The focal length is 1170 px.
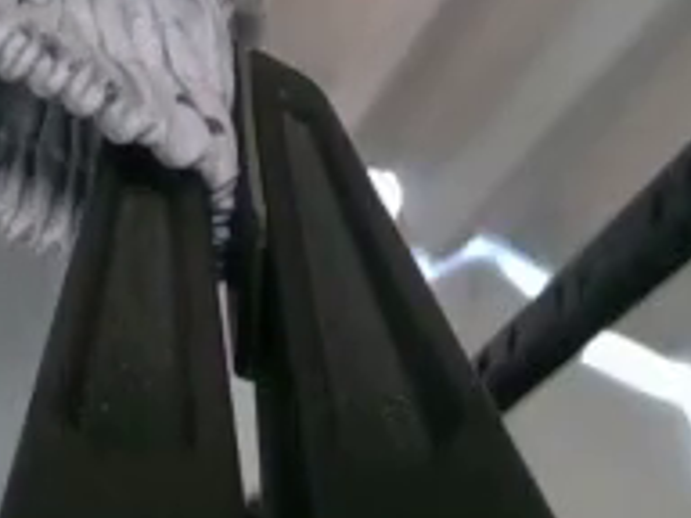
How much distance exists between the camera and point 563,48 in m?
1.252

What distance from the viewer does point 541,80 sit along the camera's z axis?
1281 millimetres

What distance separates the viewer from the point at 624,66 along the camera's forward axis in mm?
1234

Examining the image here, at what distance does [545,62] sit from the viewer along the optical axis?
1.276 metres

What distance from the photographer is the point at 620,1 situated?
1188 millimetres

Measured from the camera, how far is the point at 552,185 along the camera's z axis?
138.5cm

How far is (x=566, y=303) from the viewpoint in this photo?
63.6cm

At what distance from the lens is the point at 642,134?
1.314 meters
